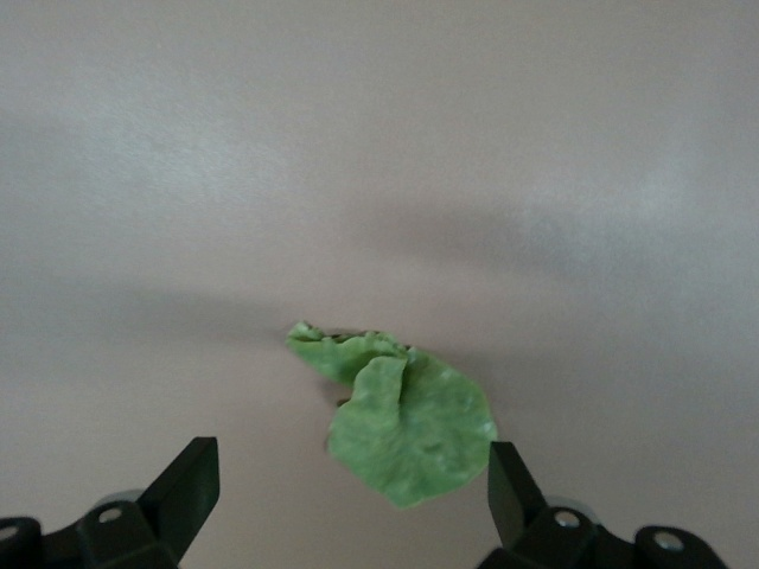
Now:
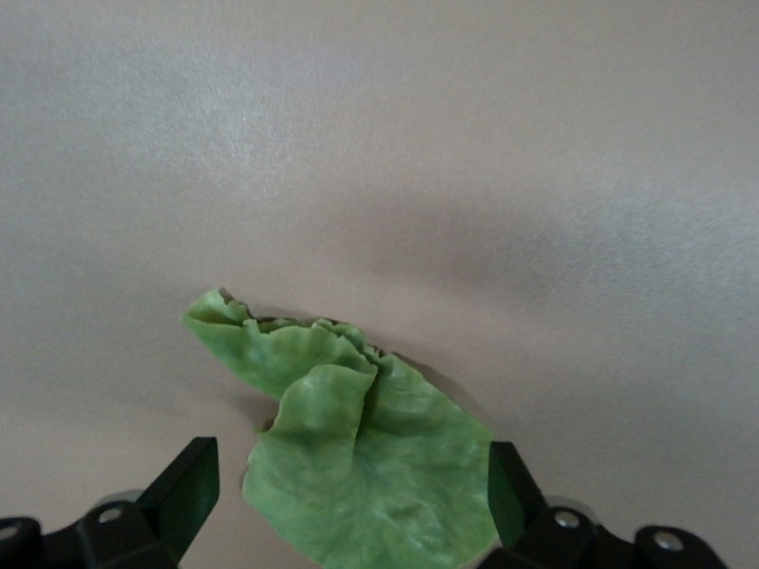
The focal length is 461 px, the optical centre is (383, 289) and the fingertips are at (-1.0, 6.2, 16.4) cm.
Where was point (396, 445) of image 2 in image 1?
[424, 404]
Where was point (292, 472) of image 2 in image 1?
[360, 431]
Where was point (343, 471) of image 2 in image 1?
[392, 425]
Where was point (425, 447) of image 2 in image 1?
[442, 403]
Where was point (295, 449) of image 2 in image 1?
[360, 416]
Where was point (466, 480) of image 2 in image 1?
[470, 421]
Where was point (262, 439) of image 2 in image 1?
[338, 412]
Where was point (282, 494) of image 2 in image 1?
[356, 445]
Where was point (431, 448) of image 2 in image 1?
[446, 403]
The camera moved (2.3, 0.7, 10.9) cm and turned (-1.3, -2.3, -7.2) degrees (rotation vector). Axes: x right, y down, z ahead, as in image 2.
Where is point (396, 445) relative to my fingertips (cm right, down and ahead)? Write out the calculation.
Match in image 1: (424, 404)
Lens distortion: small
Corrected for the turn = (424, 404) rotated by (1.3, 2.3, 7.2) degrees = (428, 399)
Parallax in y = 399 - 445 = -46 px
Pixels from centre = 399 - 289 = 110 px
Depth = (focal length · move down - pixels from centre · move ahead) / parallax = (461 · 0.7 - 110 · 10.9) / (-46) = (322.7 - 1199) / (-46) = -876.3 / (-46) = 19.1 cm
Right of the camera = (x - centre x) · depth / focal length = (396 - 383) · 19.1 / 461 = 0.5 cm
Down from the camera = (y - centre y) · depth / focal length = (445 - 289) · 19.1 / 461 = 6.5 cm
Offset = (right, down, depth) - fingertips = (0.5, 6.5, 19.1) - (-1.0, 6.2, 16.4) = (1.5, 0.3, 2.7) cm
Would closing now pinch that exact spot? no
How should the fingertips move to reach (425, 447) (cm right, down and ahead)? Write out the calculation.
Match in image 1: (442, 403)
Lens distortion: small
Corrected for the turn = (442, 403) rotated by (1.3, 2.3, 7.2) degrees = (446, 400)
Parallax in y = 400 - 447 = -47 px
Pixels from centre = 400 - 289 = 111 px
Depth = (focal length · move down - pixels from centre · move ahead) / parallax = (461 · 0.7 - 111 · 10.9) / (-47) = (322.7 - 1209.9) / (-47) = -887.2 / (-47) = 18.9 cm
Right of the camera = (x - centre x) · depth / focal length = (425 - 383) · 18.9 / 461 = 1.7 cm
Down from the camera = (y - centre y) · depth / focal length = (447 - 289) · 18.9 / 461 = 6.5 cm
Offset = (right, down, depth) - fingertips = (1.7, 6.5, 18.9) - (-1.0, 6.2, 16.4) = (2.7, 0.3, 2.5) cm
Would closing now pinch that exact spot? no
